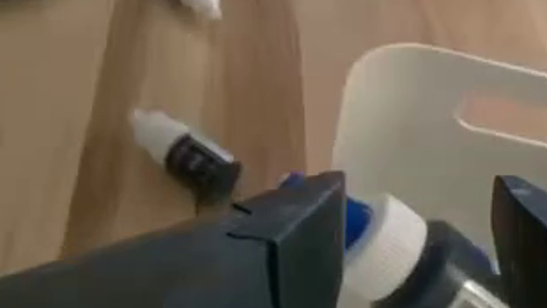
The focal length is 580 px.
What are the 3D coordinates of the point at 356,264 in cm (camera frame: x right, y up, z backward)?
(2.1, -2.7, -14.3)

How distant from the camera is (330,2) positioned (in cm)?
29.4

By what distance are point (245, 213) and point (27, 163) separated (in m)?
0.171

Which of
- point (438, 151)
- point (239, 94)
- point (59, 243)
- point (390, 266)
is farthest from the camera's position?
point (239, 94)

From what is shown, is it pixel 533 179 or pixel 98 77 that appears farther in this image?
pixel 98 77

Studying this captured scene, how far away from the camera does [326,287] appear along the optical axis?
89 millimetres

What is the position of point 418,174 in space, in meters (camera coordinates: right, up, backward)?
(0.052, -0.007, -0.202)

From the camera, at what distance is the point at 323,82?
0.263 metres

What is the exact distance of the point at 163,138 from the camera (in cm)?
22.6

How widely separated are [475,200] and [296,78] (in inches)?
3.97

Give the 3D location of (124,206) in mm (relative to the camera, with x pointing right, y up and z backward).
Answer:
(-53, -18, -223)

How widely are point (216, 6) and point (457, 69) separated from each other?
142 millimetres

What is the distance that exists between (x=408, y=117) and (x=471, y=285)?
0.208 feet

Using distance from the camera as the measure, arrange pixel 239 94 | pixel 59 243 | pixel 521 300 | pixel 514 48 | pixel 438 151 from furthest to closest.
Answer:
pixel 514 48, pixel 239 94, pixel 59 243, pixel 438 151, pixel 521 300

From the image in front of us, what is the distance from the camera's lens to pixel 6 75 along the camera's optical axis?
25.3cm

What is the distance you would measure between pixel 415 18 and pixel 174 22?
0.122 metres

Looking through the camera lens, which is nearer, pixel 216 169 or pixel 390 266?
pixel 390 266

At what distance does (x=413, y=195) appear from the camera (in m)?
0.207

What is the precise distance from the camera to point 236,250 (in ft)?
0.214

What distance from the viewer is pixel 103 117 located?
0.245 metres

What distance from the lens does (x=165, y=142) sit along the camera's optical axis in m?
0.225

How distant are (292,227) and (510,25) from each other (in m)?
0.269

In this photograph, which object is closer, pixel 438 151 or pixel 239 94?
pixel 438 151
